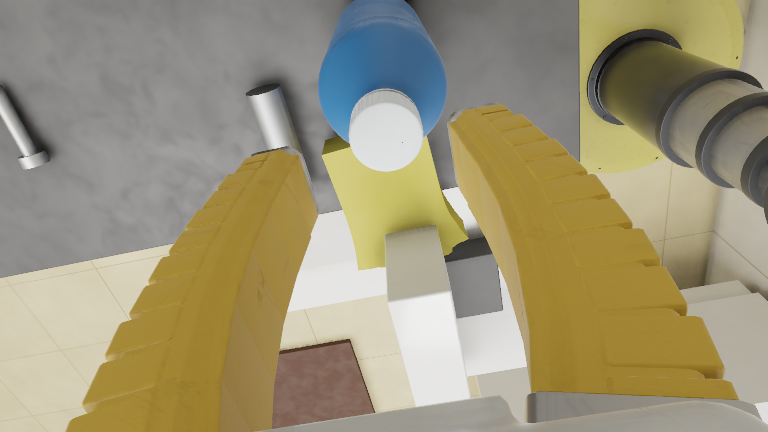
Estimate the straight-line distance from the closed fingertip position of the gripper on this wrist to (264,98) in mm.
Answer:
252

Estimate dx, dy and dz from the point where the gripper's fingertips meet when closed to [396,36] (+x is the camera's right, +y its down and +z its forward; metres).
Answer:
(0.008, -0.074, 0.073)

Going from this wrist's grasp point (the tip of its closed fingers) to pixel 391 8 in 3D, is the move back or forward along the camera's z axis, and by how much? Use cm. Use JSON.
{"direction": "forward", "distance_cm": 12.8}

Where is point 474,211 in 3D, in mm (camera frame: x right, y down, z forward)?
(28, -1, 148)

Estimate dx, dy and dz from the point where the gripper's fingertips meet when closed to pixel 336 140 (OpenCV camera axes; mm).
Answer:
(-41, -51, 260)

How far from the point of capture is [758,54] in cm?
118.5

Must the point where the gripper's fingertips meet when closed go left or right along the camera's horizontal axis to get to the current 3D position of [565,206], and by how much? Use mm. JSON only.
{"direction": "right", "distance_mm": 38}

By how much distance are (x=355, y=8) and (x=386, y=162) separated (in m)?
0.161

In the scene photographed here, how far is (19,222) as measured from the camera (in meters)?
0.473

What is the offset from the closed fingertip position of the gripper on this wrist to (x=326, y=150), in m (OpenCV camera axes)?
(-0.048, -0.040, 0.245)

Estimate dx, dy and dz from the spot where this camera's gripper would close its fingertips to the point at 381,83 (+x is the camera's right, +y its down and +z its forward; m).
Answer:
(0.000, -0.046, 0.059)

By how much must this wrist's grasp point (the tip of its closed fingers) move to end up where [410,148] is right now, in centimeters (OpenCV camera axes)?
(1.3, -1.3, 3.9)

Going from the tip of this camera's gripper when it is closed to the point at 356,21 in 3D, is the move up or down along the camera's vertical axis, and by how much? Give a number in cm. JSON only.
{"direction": "up", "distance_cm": 9.2}

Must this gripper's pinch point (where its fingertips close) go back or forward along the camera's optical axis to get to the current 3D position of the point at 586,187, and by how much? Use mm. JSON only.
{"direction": "back", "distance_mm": 67}

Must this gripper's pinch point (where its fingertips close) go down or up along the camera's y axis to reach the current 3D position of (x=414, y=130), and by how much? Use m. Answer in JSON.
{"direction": "up", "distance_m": 0.020}

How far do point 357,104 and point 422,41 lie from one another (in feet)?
0.205

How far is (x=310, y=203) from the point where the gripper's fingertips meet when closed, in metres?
0.027

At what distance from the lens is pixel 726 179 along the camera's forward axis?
684mm

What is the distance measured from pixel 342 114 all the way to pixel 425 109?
0.042 m

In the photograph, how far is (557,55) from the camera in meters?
0.403
